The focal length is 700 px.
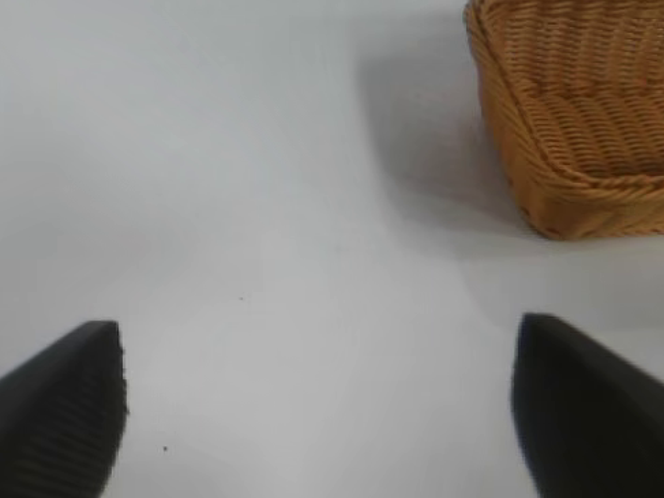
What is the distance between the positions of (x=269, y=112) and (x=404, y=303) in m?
0.190

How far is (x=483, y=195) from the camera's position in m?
0.495

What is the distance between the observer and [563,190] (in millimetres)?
404

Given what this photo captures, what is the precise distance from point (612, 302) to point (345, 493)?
0.209 metres

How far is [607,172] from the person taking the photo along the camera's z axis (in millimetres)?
499

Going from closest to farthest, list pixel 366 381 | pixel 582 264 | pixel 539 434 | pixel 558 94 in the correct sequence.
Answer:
1. pixel 539 434
2. pixel 366 381
3. pixel 582 264
4. pixel 558 94

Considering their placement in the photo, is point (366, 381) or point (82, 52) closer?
point (366, 381)

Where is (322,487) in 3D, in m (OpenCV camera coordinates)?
(-0.005, 0.122, 0.369)

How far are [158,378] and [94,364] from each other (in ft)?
0.976

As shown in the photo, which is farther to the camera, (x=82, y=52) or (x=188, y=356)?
(x=82, y=52)

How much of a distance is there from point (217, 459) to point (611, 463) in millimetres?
308

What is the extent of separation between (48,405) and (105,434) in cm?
2.3

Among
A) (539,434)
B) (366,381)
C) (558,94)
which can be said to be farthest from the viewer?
(558,94)

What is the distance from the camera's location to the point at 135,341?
406mm

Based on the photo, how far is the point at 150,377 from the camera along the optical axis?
1.295ft

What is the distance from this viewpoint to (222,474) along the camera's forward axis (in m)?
0.369

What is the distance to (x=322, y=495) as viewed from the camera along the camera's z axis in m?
0.367

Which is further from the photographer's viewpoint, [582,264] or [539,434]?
[582,264]

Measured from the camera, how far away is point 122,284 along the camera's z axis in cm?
42.7

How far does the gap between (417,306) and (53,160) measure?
0.266 metres

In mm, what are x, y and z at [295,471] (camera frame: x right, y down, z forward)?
(-19, 115, 373)

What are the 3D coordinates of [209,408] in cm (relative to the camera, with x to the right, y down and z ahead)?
(-6.7, 8.6, 38.7)

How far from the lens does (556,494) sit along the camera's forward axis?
10.9 centimetres
